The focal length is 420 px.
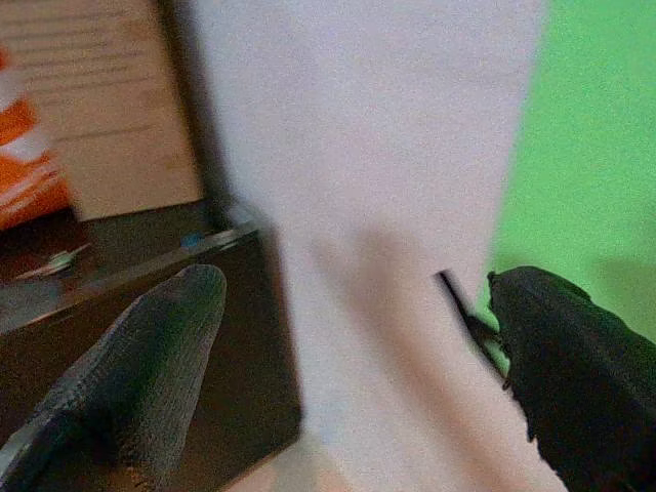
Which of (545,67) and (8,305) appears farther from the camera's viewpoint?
(8,305)

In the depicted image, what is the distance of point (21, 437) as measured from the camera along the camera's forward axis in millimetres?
53

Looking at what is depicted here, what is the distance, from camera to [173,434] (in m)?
0.071

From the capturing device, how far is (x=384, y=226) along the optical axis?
373mm

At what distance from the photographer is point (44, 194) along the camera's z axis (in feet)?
1.852

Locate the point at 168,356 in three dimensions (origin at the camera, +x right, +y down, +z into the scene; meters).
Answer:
(-0.026, 0.019, 0.067)

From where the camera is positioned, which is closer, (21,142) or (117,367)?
(117,367)

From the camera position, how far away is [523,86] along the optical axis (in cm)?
21.4

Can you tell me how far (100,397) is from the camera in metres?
0.058

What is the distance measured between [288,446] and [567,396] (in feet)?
2.877

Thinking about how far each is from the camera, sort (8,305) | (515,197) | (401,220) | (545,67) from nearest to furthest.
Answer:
(545,67)
(515,197)
(401,220)
(8,305)

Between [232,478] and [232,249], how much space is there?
522 millimetres

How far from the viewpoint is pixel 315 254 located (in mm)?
526

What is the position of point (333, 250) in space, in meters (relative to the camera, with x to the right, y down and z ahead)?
(0.006, 0.011, 0.481)

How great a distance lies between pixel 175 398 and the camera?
70 millimetres

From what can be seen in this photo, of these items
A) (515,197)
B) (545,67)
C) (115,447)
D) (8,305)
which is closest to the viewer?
(115,447)

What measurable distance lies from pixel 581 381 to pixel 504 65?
196 millimetres

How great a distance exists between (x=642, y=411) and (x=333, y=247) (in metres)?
0.420

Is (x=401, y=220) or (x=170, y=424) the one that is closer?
(x=170, y=424)

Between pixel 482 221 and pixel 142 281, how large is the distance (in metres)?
0.386

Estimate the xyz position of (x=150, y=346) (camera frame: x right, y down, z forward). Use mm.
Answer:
(-28, 17, 65)

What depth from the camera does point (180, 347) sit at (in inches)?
2.81

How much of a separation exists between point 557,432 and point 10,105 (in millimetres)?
634
